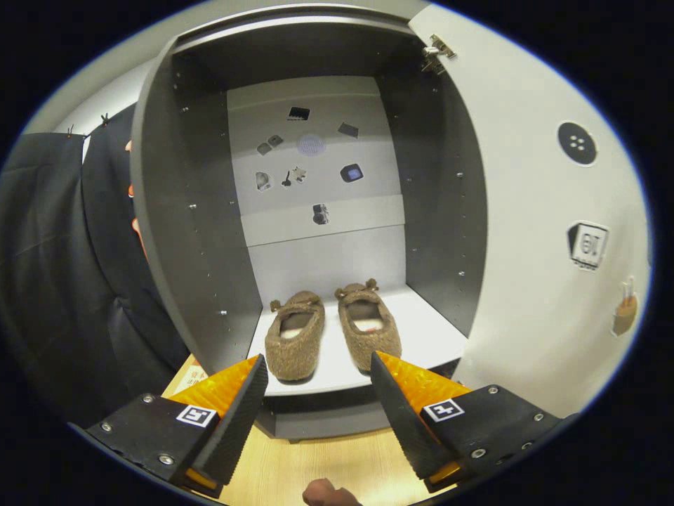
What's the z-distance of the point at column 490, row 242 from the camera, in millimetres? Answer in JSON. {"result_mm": 219}
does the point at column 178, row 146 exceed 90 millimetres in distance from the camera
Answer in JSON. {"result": true}
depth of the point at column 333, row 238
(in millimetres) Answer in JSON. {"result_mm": 474}
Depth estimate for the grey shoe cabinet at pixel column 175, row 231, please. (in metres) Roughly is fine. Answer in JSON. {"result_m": 0.18}
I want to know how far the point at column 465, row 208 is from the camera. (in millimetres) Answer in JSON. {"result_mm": 274}
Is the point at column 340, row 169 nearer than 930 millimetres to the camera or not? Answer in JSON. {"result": true}
